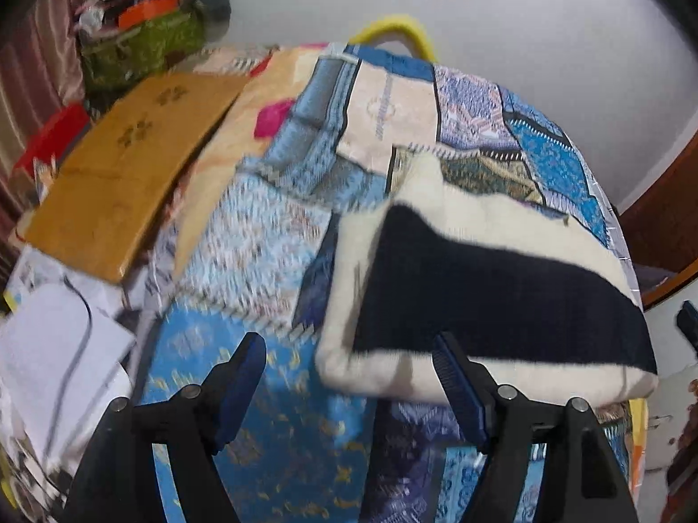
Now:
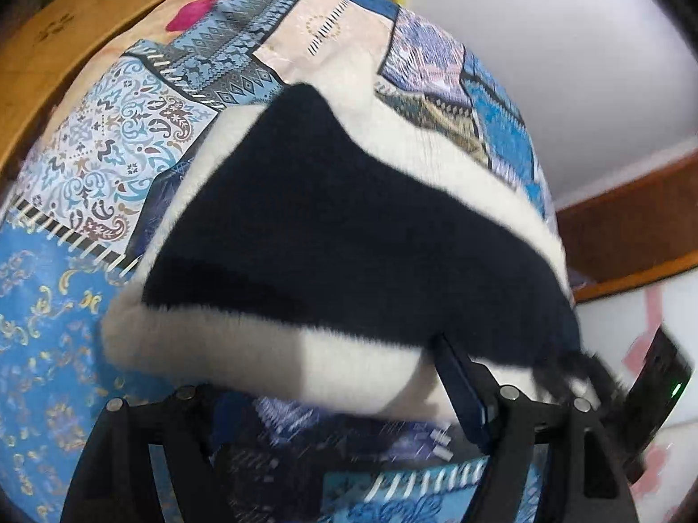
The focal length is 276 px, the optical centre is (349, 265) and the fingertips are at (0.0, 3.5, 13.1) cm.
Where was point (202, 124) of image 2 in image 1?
[324, 224]
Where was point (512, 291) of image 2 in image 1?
[570, 310]
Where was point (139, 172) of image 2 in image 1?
[289, 266]
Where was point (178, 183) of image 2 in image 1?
[324, 272]
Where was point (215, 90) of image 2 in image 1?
[321, 192]
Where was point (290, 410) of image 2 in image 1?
[422, 408]
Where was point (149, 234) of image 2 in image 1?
[309, 308]
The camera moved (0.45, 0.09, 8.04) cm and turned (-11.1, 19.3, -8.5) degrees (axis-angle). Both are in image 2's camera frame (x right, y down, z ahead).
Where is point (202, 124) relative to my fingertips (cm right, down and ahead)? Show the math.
Same point in image 1: (324, 224)
Lens distortion: too large to triangulate
Depth by eye ≈ 16.1 cm
Right of the camera ≈ -10.8 cm
Down from the camera ≈ -10.3 cm
From the fingertips = (right, down, depth) − fingertips = (-10.8, -10.3, 16.1) − (0.0, 3.5, 13.1) = (-10.8, -13.8, 3.0) cm
If I closed now, would that point be between the fingertips? no
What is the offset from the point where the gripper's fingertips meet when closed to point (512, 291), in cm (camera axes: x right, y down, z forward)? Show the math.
Same point in image 1: (570, 310)
Lens distortion: too large to triangulate
Depth by eye ≈ 15.4 cm
Right of the camera ≈ 10.4 cm
Down from the camera ≈ 1.7 cm
From the fingertips = (right, down, depth) − fingertips = (10.4, 1.7, 15.4) − (0.0, 3.5, 13.1) = (10.4, -1.8, 2.3) cm
If I closed now, would that point be between the fingertips? no
